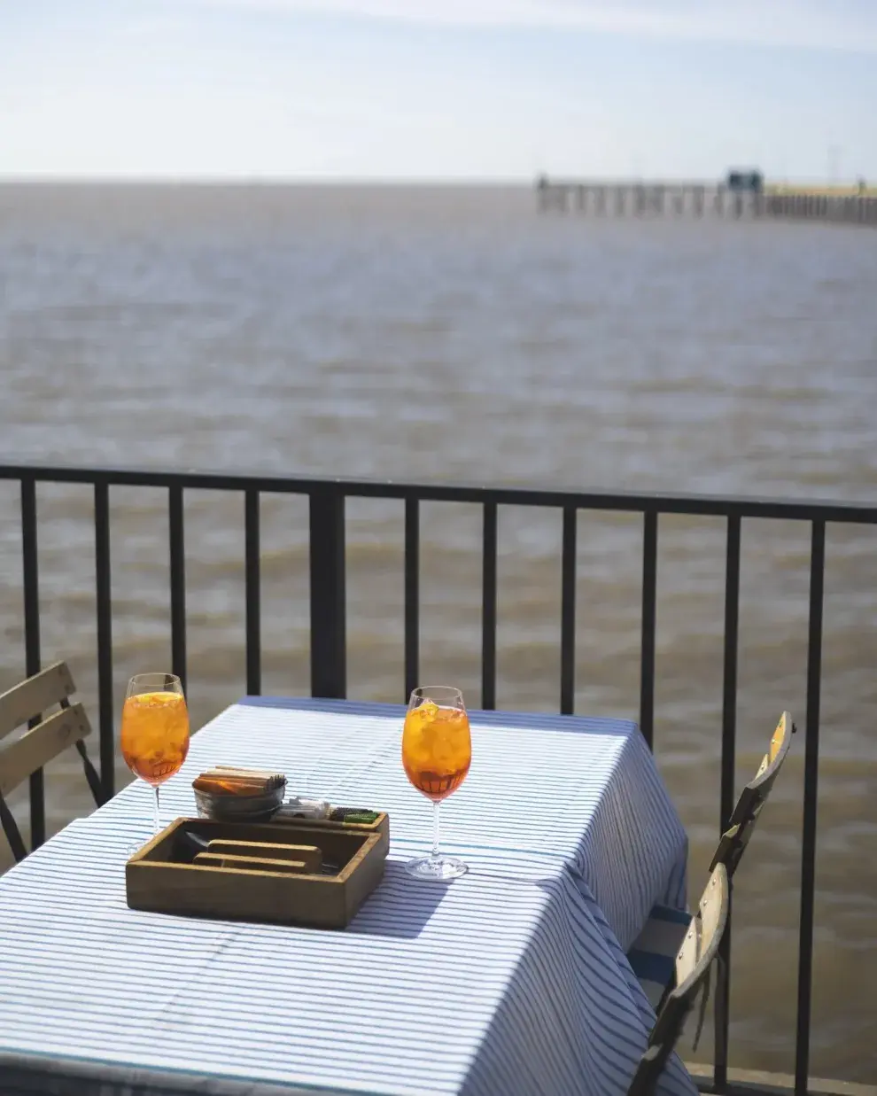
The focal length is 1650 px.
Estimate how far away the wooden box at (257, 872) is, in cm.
172.2
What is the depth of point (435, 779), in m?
1.85
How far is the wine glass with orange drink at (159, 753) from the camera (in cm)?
190.4
